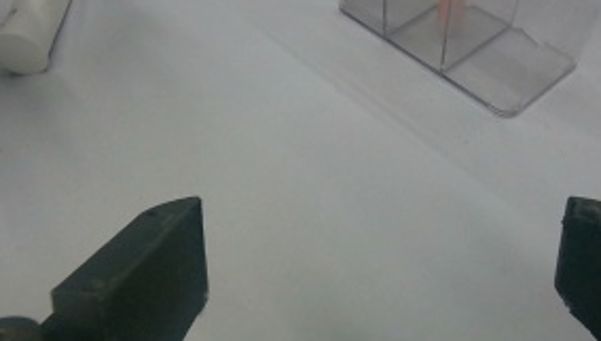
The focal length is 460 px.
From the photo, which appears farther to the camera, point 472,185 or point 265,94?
point 265,94

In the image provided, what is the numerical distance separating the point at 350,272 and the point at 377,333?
0.085ft

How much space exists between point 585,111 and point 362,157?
0.353 feet

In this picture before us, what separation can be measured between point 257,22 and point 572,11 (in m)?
0.170

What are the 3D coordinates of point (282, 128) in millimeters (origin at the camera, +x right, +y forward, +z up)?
(-8, 226, 20)

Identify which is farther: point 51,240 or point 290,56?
point 290,56

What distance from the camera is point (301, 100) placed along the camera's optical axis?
235 millimetres

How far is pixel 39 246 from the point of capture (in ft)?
0.667

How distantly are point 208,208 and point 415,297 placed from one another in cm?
9.5

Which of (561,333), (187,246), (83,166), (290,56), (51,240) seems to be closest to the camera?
(187,246)

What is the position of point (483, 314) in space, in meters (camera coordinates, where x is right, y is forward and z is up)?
(0.066, 0.157, -0.052)

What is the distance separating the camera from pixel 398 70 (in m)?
0.240

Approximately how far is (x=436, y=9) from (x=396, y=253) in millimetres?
111

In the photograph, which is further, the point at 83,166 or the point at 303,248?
the point at 83,166

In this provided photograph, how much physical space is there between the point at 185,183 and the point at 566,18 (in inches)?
6.92

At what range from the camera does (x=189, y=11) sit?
0.296 m

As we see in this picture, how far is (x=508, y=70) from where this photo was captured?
0.633 ft

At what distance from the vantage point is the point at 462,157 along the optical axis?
0.657ft

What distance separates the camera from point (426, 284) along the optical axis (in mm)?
167

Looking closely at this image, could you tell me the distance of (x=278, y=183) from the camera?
0.206 m

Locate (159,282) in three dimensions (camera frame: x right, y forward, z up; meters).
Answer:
(-0.023, 0.079, -0.019)

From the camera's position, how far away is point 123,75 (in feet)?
0.872

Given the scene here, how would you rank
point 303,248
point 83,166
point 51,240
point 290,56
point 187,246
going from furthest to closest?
point 290,56 → point 83,166 → point 51,240 → point 303,248 → point 187,246
